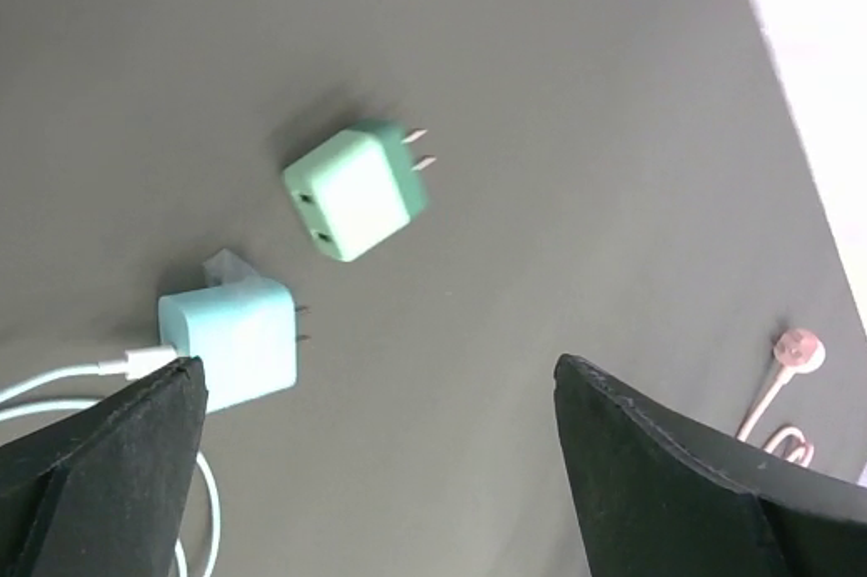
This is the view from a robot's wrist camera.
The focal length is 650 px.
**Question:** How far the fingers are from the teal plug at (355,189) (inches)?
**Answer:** 4.5 inches

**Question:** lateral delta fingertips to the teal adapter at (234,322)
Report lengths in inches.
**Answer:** left by 2.0 inches

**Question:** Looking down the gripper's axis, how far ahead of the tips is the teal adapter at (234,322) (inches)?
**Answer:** 2.2 inches

